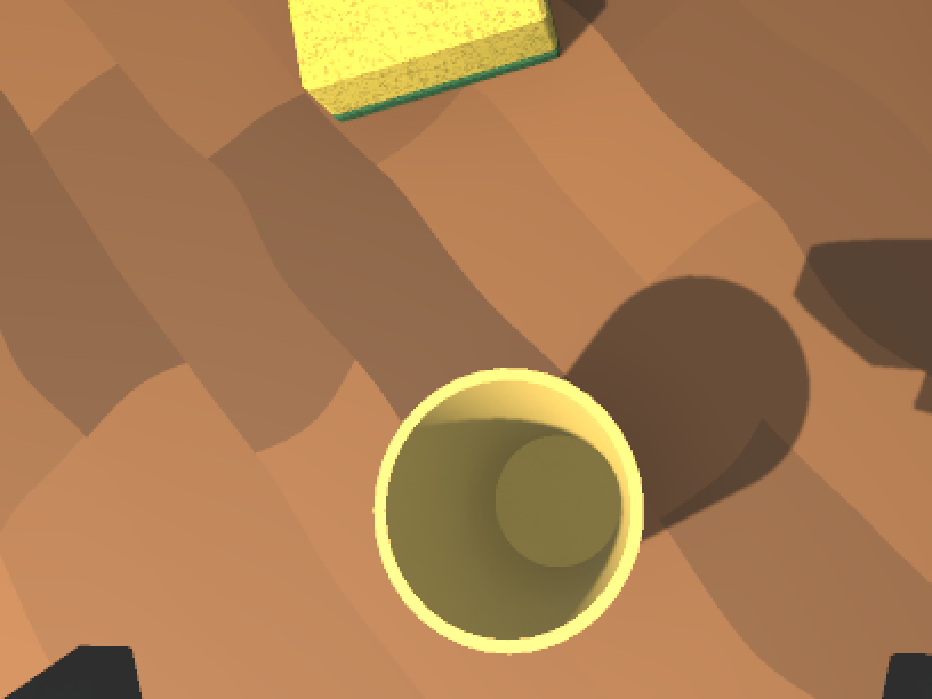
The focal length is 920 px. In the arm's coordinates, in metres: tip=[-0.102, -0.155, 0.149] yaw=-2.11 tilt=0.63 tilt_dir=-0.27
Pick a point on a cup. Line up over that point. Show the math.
Cup: pixel (508, 510)
Going straight down, the gripper lands at: (601, 594)
Error right in the image: about -0.039 m
Error up in the image: about 0.016 m
Image right, in the arm's axes = (cos(yaw), sin(yaw)) = (cos(-2.11), sin(-2.11)) = (-0.513, -0.858)
Image up, in the arm's axes = (-sin(yaw), cos(yaw)) = (0.858, -0.513)
Move = error right * image right + error up * image up = -0.039 * (-0.513, -0.858) + 0.016 * (0.858, -0.513) = (0.034, 0.025) m
Goal = tip + move = (-0.102, -0.155) + (0.034, 0.025) = (-0.068, -0.130) m
Distance to move = sqrt(0.034^2 + 0.025^2) = 0.042 m
Lined up already (within 0.02 m)? 0.042 >= 0.02, so no
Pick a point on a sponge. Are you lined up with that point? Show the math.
Sponge: pixel (419, 3)
Going straight down, the gripper lands at: (601, 594)
Error right in the image: about -0.066 m
Error up in the image: about 0.182 m
Image right, in the arm's axes = (cos(yaw), sin(yaw)) = (cos(-2.11), sin(-2.11)) = (-0.513, -0.858)
Image up, in the arm's axes = (-sin(yaw), cos(yaw)) = (0.858, -0.513)
Move = error right * image right + error up * image up = -0.066 * (-0.513, -0.858) + 0.182 * (0.858, -0.513) = (0.190, -0.037) m
Goal = tip + move = (-0.102, -0.155) + (0.190, -0.037) = (0.088, -0.192) m
Distance to move = sqrt(0.190^2 + (-0.037)^2) = 0.194 m
Lined up (within 0.02 m)? 0.194 >= 0.02, so no
